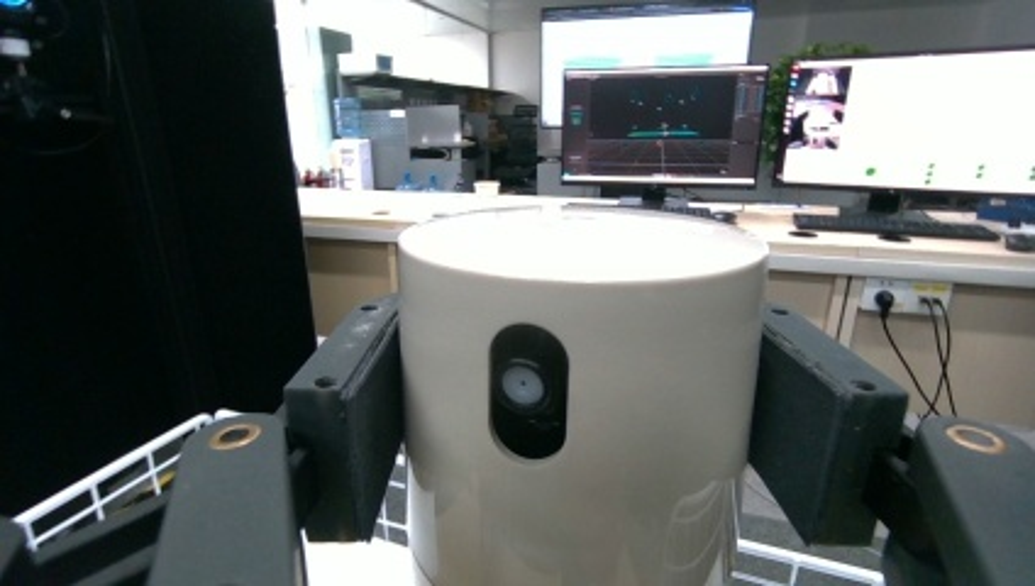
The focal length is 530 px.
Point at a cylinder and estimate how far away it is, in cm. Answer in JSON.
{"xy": [579, 311], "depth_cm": 6.3}
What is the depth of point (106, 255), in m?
1.258
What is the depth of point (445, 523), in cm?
7.8
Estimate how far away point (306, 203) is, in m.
1.840
